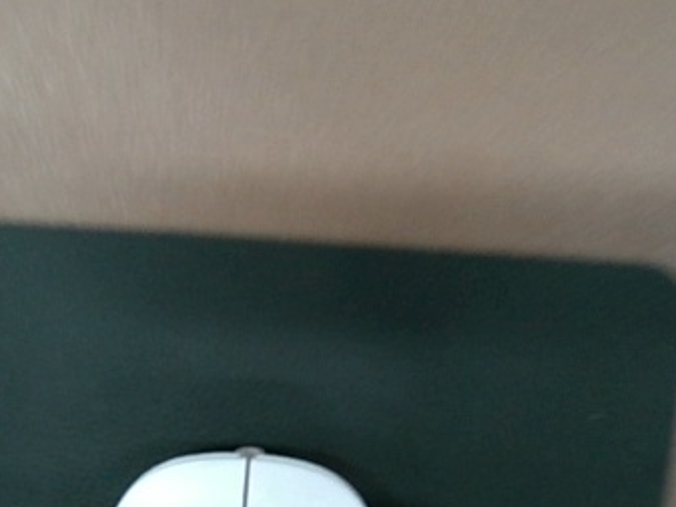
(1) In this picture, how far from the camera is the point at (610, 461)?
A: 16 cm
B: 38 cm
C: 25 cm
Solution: A: 16 cm
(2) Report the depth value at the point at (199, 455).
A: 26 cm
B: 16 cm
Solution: B: 16 cm
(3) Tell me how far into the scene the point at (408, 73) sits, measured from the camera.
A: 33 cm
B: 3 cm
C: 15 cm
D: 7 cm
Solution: C: 15 cm
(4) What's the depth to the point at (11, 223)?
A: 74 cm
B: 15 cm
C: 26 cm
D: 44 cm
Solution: B: 15 cm
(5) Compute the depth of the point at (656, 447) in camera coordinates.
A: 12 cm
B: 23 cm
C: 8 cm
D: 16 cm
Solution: D: 16 cm
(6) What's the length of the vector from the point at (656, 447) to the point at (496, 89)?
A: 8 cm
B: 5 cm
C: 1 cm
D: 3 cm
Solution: A: 8 cm
